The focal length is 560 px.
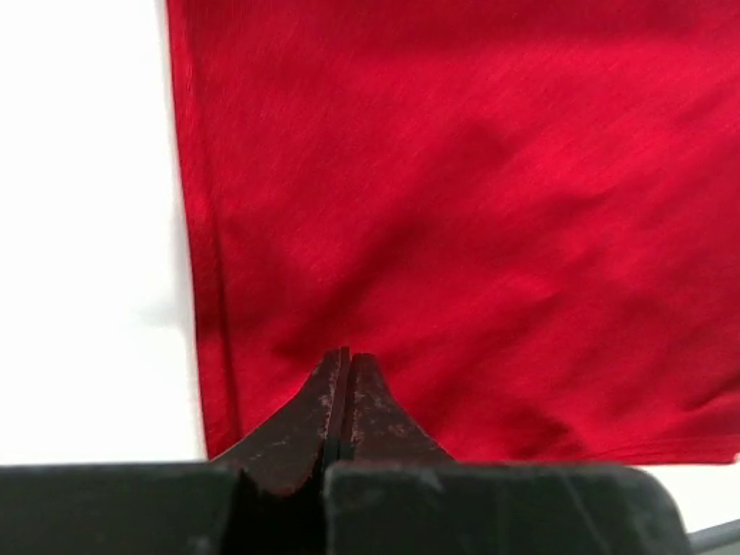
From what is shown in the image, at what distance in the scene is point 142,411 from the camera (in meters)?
0.174

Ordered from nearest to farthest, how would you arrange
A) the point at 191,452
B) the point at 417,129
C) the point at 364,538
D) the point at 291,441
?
the point at 364,538
the point at 291,441
the point at 417,129
the point at 191,452

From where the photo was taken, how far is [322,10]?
13.9 cm

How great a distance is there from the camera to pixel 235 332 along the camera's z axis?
16.9cm

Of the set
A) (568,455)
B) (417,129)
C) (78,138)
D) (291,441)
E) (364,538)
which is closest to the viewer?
(364,538)

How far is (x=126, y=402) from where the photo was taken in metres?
0.171

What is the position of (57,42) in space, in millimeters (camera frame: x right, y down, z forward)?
(-71, -53, 128)

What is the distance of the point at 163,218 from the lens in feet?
0.496

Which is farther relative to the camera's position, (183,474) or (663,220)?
(663,220)

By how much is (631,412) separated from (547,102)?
0.146 m

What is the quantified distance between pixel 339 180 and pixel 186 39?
52 mm

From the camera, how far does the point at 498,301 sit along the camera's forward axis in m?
0.193

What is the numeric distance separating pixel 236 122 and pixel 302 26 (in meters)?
0.029

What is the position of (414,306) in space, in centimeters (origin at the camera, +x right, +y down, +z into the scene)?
(1.5, 1.0, 18.4)

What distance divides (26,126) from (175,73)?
37mm

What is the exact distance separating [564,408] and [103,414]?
6.76 inches

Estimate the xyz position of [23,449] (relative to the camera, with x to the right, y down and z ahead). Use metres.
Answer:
(-0.106, 0.053, 0.168)

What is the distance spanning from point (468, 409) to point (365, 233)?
86 mm

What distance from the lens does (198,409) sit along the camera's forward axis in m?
0.180

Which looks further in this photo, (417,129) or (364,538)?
(417,129)

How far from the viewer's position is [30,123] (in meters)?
0.134

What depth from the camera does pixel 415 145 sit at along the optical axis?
16.1cm

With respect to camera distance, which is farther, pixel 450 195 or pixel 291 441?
pixel 450 195
